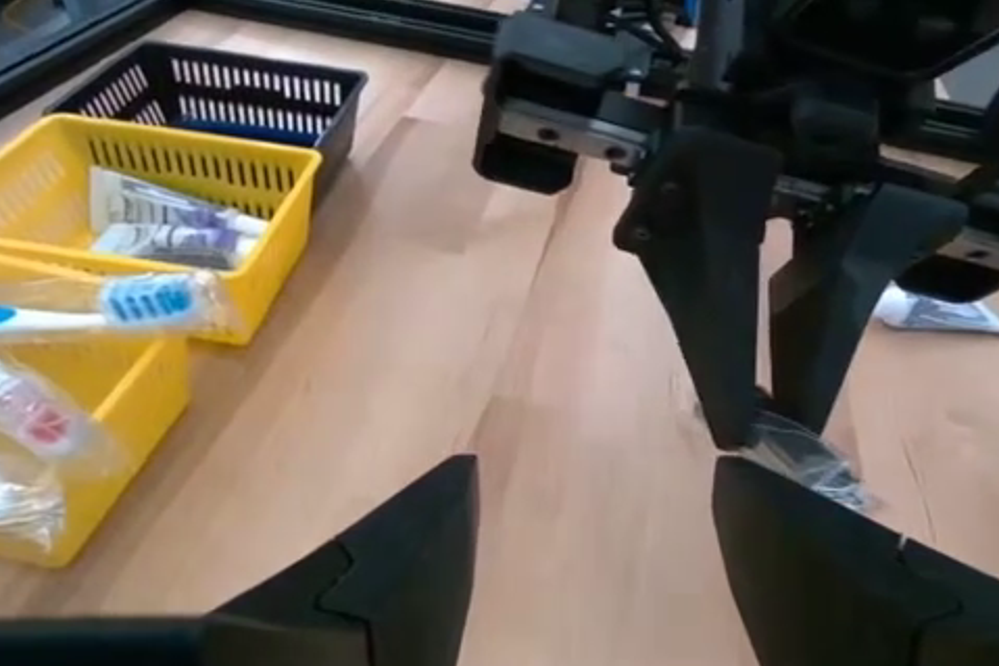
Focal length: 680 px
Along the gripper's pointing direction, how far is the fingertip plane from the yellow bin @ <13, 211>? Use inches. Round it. ~10 inches
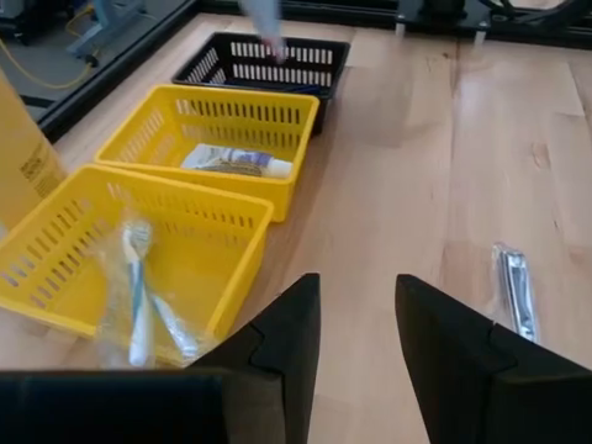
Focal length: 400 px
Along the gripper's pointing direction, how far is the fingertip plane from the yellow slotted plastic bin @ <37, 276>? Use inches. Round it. ~5 inches
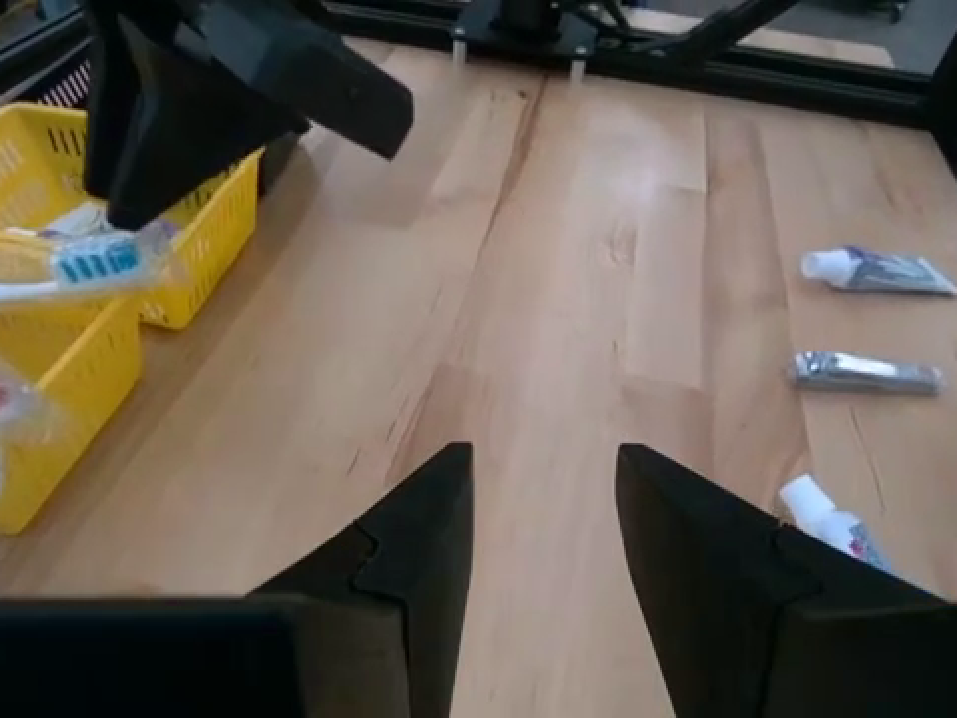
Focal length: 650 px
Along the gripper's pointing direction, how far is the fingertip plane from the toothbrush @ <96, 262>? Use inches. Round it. ~6 inches
